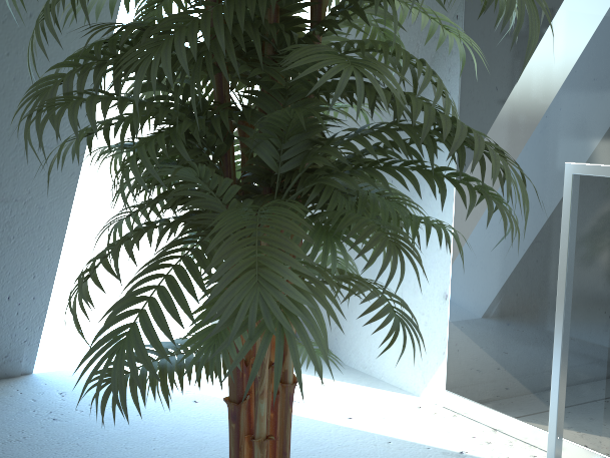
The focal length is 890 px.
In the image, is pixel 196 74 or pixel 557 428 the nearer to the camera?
pixel 196 74

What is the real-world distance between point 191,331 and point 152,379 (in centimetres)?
14

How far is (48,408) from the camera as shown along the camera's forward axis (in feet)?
9.54

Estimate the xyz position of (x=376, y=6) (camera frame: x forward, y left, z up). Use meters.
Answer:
(1.34, -0.11, 0.34)

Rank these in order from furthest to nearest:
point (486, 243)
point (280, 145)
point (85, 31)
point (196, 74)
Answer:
point (486, 243), point (85, 31), point (280, 145), point (196, 74)

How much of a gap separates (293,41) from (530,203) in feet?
4.22

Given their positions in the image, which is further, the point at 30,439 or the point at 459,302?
the point at 459,302

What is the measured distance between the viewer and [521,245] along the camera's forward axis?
8.73 ft

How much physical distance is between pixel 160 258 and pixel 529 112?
1516 millimetres

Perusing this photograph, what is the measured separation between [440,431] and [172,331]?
4.80ft

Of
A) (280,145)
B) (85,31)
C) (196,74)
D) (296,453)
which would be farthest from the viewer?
(296,453)

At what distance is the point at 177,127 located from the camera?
140 centimetres

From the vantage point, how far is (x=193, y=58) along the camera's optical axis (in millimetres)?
1381

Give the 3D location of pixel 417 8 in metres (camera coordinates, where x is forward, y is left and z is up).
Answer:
(1.76, -0.22, 0.44)

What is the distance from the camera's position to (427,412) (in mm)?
2941

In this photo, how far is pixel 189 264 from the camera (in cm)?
142

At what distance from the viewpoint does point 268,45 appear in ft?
4.97

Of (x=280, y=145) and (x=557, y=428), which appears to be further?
(x=557, y=428)

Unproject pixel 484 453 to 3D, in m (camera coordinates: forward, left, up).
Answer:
(2.58, -0.53, -0.66)

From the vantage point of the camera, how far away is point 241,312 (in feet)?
3.63

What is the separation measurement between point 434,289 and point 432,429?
1.62 ft

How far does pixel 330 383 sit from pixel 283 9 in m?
1.98

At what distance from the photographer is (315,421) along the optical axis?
2830mm
